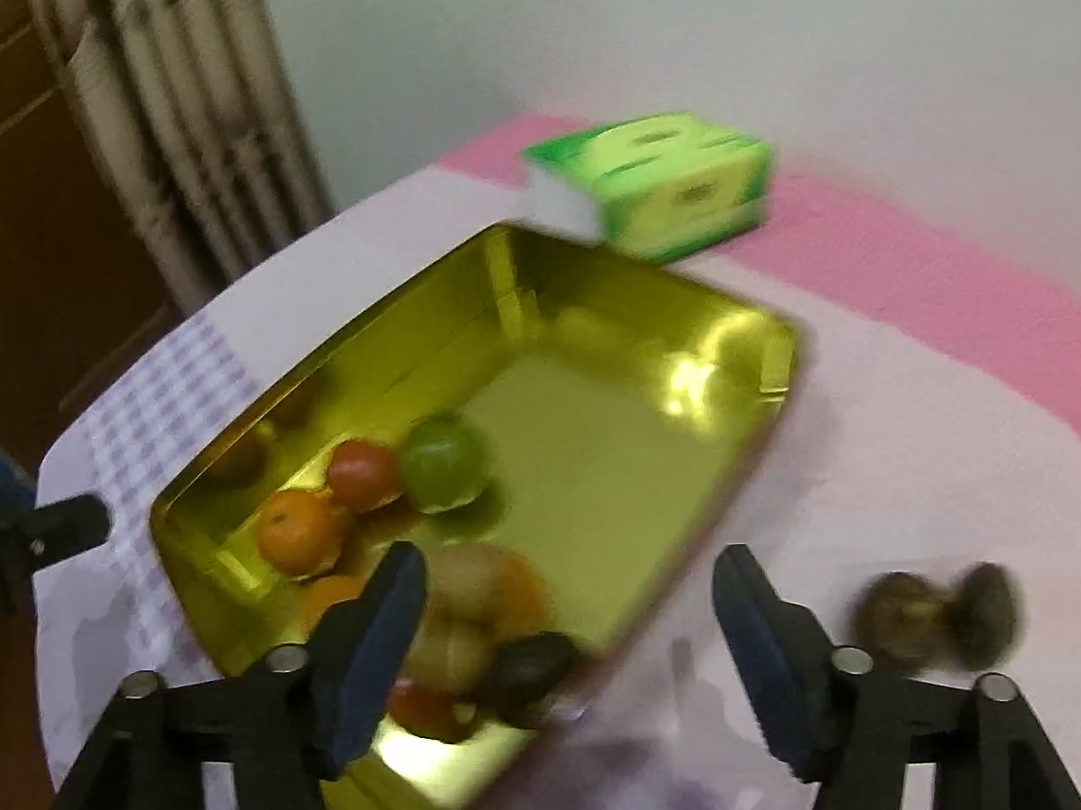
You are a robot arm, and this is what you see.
To slide the dark round fruit @ (898, 621) to the horizontal centre of the photo, which way should it move, left or right?
Answer: Left.
To slide the dark round fruit @ (898, 621) away from the red tomato @ (362, 475), which way do I push it, left or right, from the camera's view?
Answer: Right.
